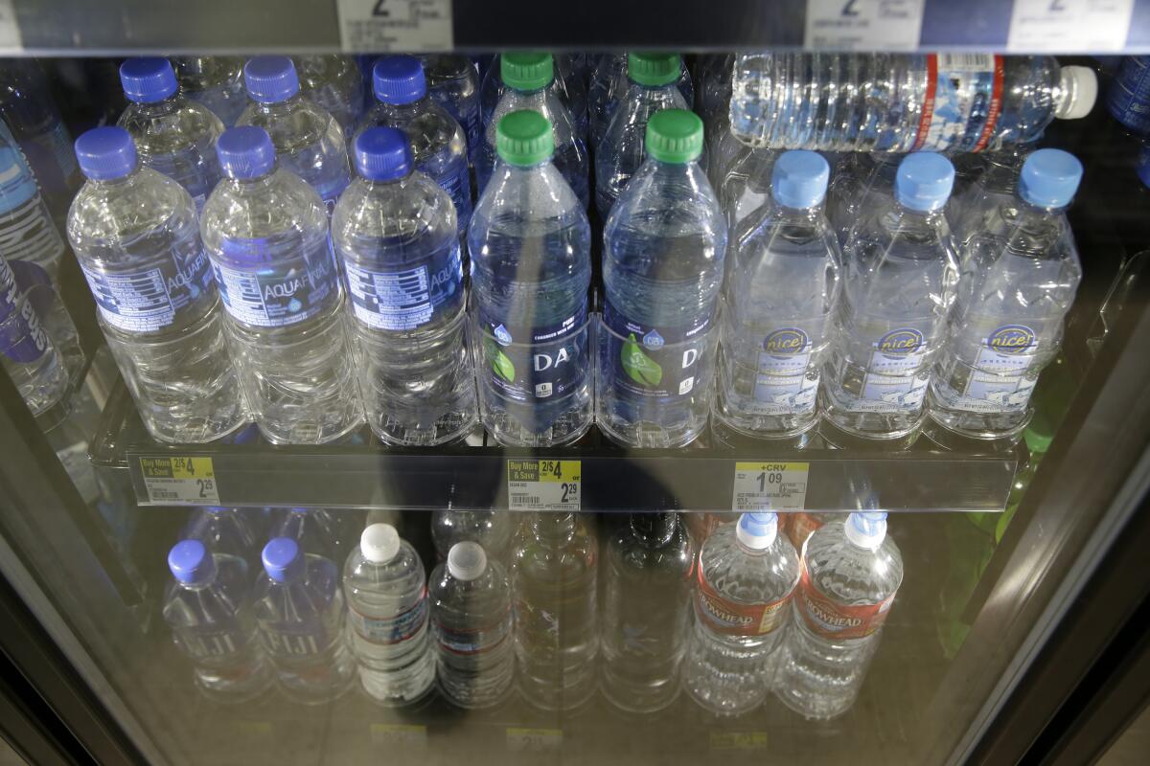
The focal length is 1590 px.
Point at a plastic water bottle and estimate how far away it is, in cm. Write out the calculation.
Location: (903, 101)
Opposite edges: (730, 104), (1096, 94)
Apparent span = √((1096 − 730)² + (104 − 94)²) = 366 px
True span ≈ 26.0 cm
Depth = focal length × true span / apparent span = 1590 × 26.0 / 366 = 113.0 cm
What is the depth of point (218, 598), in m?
1.44
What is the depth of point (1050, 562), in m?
1.11
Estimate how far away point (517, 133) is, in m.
1.02
